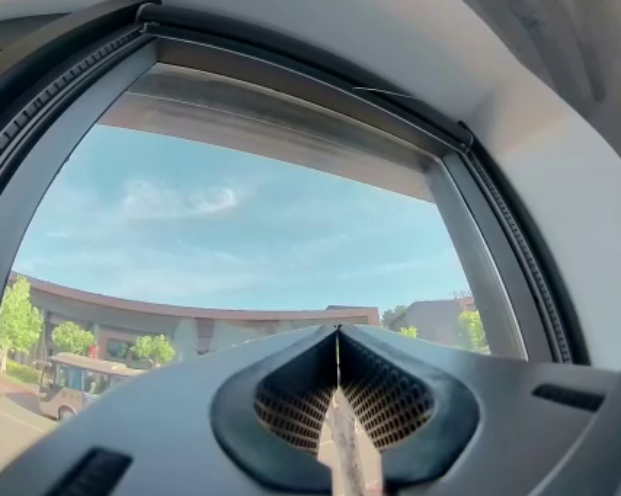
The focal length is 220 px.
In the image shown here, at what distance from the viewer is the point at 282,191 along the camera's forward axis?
17.16 inches

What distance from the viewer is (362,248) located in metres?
0.471

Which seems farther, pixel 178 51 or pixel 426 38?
pixel 426 38

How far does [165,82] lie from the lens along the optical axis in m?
0.320

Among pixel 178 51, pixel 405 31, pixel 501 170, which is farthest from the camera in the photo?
pixel 501 170

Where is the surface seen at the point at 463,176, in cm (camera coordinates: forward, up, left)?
(49.0, 18.8, -41.3)

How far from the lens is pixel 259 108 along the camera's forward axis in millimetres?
421

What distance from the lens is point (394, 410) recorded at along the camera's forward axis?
7.2 cm

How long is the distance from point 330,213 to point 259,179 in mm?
164

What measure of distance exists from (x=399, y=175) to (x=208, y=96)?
52.1 cm

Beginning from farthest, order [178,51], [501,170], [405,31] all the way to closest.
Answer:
1. [501,170]
2. [405,31]
3. [178,51]

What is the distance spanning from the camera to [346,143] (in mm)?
522

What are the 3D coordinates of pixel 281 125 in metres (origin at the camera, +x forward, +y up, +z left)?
(0.456, 0.278, 0.071)

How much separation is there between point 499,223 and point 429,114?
0.311 meters

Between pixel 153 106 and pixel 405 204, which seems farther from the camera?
pixel 405 204

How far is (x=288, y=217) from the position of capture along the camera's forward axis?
42.8 centimetres

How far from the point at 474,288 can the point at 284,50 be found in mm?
734

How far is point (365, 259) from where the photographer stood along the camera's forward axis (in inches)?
18.31

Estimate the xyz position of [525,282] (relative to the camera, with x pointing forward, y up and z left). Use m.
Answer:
(0.337, -0.087, -0.445)

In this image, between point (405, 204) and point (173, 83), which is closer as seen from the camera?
point (173, 83)

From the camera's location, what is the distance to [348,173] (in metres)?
0.505

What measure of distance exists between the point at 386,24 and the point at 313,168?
0.363m

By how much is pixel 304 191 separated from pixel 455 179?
425 millimetres
